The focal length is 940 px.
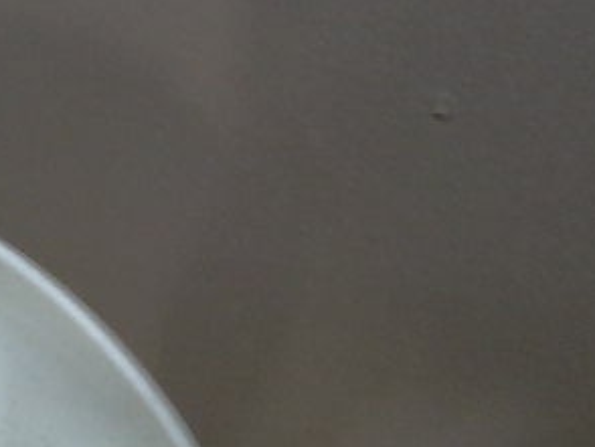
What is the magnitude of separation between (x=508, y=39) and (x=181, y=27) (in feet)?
0.274

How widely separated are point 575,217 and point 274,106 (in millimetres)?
77

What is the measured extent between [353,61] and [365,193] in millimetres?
33

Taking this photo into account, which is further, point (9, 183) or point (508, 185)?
point (9, 183)

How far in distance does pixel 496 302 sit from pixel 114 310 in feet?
0.325

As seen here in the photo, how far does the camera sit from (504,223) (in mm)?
229

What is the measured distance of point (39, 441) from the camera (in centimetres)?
16.6

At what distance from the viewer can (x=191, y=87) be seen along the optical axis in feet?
0.809

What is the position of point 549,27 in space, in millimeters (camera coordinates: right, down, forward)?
(59, -46, 228)

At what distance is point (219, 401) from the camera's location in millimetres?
245

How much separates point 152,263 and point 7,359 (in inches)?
3.25

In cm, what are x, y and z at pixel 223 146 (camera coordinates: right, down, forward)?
(-1.9, -2.0, 24.2)

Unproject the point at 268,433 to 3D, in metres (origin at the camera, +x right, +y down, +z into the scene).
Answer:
(-0.008, 0.055, 0.243)

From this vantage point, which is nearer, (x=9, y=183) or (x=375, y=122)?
(x=375, y=122)

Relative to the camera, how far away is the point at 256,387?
0.243m

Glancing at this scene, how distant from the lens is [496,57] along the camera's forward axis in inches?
9.07

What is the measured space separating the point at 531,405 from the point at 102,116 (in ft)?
0.437

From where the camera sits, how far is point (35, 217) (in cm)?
25.7

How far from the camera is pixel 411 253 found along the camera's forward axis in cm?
23.2

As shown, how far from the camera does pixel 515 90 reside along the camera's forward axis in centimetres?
22.9
